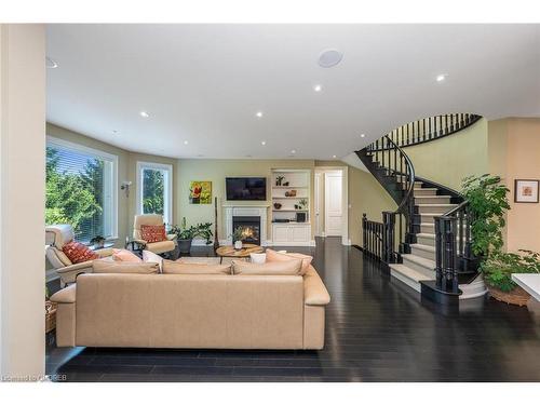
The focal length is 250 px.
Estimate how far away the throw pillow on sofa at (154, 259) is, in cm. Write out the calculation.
Endpoints: (142, 252), (163, 266)
Actual size ≈ 28.4 cm
Size in the image = sqrt((163 - 142)^2 + (266 - 252)^2) = 25 px
Distance = focal length * actual size / size in the image = 250 * 28.4 / 25 = 284.0 cm
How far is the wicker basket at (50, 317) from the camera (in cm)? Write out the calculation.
Endpoints: (49, 300), (49, 333)
Actual size ≈ 30.2 cm
Size in the image = 333 - 300 = 33 px
Distance = focal length * actual size / size in the image = 250 * 30.2 / 33 = 228.8 cm
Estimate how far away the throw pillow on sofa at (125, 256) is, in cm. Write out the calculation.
Endpoints: (112, 257), (141, 259)
Actual size ≈ 30.5 cm
Size in the image = sqrt((141 - 112)^2 + (259 - 257)^2) = 29 px
Distance = focal length * actual size / size in the image = 250 * 30.5 / 29 = 262.9 cm
